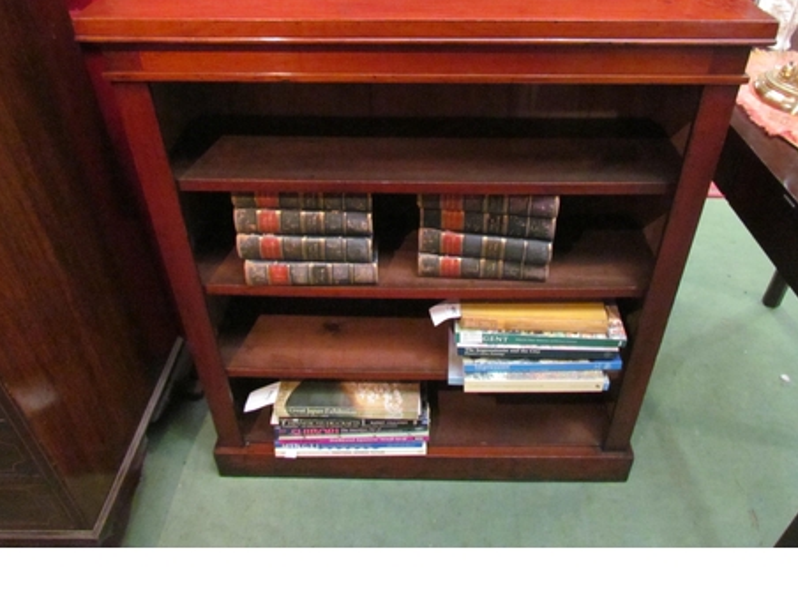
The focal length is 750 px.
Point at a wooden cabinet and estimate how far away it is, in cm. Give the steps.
Position in the image: (414, 133)
Edge pixels: (138, 165), (710, 175)
Apparent span = sqrt((710 - 138)^2 + (175 - 165)^2) = 572 px
True span ≈ 95.7 cm
Distance = focal length * true span / apparent span = 750 * 95.7 / 572 = 125.5 cm
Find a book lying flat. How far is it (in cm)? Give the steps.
Position in the image: (534, 317)
Edge pixels: (459, 315), (608, 318)
Apparent span = sqrt((608 - 459)^2 + (318 - 315)^2) = 149 px
True span ≈ 27.3 cm
Distance = focal length * true span / apparent span = 750 * 27.3 / 149 = 137.4 cm
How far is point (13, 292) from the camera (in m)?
1.161
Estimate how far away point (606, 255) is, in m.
1.376
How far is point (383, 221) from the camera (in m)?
1.466
